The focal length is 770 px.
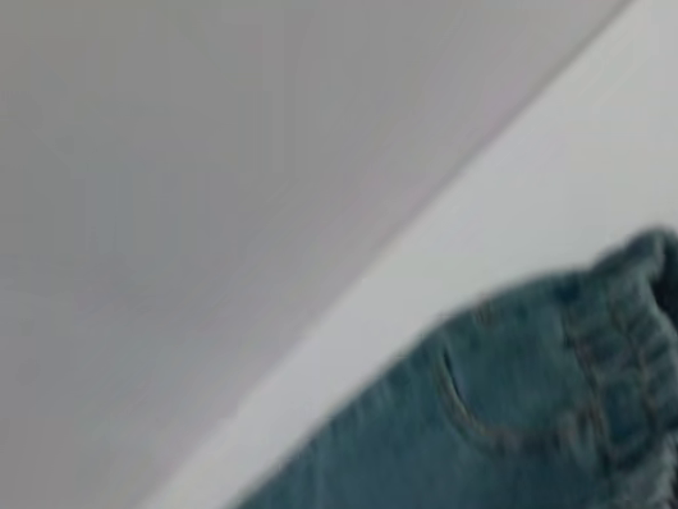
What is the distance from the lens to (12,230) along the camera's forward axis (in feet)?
1.379

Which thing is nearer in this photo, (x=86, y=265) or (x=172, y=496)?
(x=86, y=265)

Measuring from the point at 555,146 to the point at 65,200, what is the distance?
25.9 cm

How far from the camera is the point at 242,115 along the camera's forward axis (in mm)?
393

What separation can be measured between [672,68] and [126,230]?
0.292 metres

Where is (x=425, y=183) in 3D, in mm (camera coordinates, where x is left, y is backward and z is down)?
(-50, -452, -42)

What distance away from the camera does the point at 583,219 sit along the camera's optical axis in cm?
36.7

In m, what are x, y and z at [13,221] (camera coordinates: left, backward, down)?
(0.175, -0.416, -0.018)

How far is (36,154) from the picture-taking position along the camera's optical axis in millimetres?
387

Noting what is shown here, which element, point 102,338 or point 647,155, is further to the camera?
point 102,338

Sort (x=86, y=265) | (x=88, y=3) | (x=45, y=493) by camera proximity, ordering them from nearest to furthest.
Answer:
(x=88, y=3), (x=86, y=265), (x=45, y=493)

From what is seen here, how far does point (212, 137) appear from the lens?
40.0 centimetres

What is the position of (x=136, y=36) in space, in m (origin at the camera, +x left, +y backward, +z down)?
(0.092, -0.351, -0.099)

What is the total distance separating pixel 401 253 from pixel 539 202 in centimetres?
11.3

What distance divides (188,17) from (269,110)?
0.065m

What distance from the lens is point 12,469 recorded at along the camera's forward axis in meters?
0.591

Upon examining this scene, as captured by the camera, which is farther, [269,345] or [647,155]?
[269,345]

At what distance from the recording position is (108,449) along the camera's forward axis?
1.937ft

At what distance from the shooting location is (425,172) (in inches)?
17.53

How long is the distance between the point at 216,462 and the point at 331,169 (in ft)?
0.951

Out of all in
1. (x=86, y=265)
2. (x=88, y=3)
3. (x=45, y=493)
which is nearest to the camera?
(x=88, y=3)

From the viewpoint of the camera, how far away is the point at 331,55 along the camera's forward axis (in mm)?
378

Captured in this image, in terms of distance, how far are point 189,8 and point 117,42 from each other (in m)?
0.037
